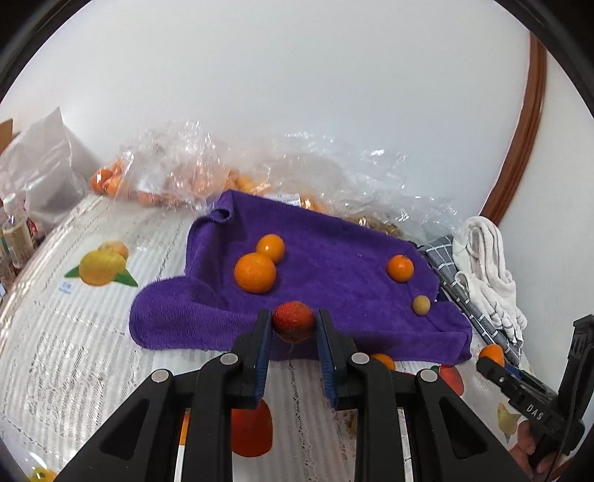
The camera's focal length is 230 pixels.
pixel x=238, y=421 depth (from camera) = 0.12 meters
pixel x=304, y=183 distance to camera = 0.35 meters
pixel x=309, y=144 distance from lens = 0.35 meters
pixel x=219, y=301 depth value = 0.18 meters
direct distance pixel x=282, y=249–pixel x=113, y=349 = 0.19 meters
